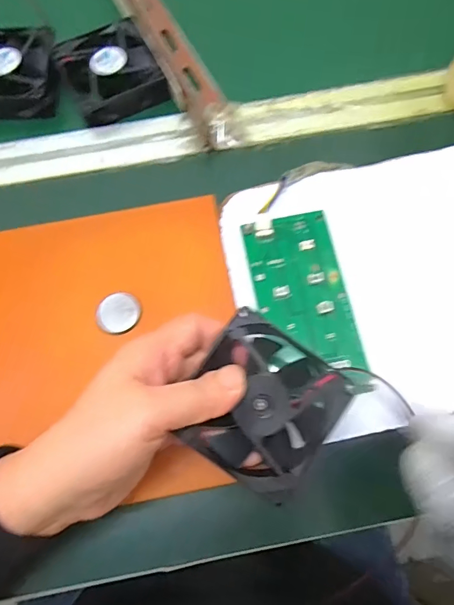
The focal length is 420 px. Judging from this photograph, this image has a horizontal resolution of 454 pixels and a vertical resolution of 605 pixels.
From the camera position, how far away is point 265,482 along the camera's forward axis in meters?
0.224

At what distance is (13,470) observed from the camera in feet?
0.640

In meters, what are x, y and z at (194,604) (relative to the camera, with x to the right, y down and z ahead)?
(-0.023, 0.215, 0.295)

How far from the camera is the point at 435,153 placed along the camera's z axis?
0.330m

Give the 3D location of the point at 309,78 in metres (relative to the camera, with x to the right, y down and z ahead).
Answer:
(0.109, -0.294, 0.545)

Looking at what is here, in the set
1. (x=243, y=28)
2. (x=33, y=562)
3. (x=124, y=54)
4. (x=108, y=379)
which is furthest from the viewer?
(x=243, y=28)

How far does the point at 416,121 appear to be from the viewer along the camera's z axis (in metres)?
0.358

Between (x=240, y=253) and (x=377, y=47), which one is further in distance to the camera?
(x=377, y=47)

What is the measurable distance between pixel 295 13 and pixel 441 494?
1.820 feet

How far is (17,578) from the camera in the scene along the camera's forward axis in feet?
0.779

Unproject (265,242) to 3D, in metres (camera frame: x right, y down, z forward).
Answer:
(0.028, -0.044, 0.305)

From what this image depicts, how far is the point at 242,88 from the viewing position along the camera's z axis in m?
0.536

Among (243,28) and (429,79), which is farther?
(243,28)

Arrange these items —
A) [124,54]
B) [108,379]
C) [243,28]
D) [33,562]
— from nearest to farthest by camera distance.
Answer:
[108,379]
[33,562]
[124,54]
[243,28]

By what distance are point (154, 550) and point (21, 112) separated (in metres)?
0.373

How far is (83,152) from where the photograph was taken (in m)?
0.355

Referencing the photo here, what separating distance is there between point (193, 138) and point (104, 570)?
1.084ft

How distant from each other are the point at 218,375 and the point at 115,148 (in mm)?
236

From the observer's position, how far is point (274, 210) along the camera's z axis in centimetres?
30.9

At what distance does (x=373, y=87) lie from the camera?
0.369 m

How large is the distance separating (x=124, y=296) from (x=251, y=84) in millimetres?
388

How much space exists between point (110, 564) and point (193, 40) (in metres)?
0.531

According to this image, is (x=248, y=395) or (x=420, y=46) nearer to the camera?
(x=248, y=395)
